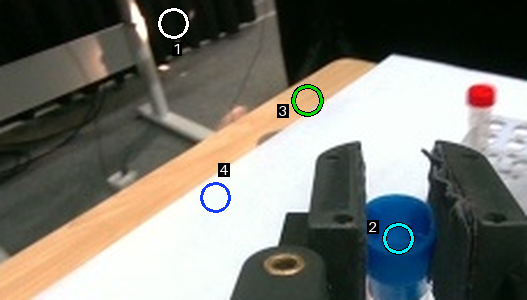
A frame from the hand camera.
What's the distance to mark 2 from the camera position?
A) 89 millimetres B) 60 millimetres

A) 89 millimetres

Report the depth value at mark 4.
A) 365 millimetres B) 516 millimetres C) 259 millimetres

B) 516 millimetres

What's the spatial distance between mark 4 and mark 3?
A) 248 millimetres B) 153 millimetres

A) 248 millimetres

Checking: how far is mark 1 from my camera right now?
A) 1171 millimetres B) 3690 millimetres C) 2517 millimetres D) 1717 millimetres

C) 2517 millimetres

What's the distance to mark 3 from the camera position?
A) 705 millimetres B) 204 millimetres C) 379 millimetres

A) 705 millimetres

